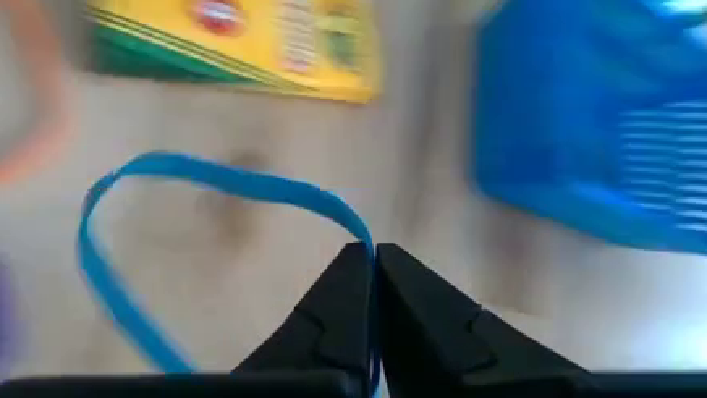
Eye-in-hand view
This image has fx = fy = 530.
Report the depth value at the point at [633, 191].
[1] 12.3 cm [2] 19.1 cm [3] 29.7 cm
[3]
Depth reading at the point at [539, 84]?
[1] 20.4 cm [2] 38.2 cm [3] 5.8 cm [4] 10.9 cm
[1]
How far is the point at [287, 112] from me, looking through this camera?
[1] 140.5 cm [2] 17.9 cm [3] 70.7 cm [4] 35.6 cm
[2]
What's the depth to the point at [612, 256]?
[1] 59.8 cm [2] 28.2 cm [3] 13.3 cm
[2]
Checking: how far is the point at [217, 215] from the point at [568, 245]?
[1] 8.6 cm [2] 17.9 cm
[2]
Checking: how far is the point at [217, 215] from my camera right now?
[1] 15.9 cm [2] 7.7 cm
[1]
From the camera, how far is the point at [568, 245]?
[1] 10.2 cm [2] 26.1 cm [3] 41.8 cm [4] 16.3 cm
[2]
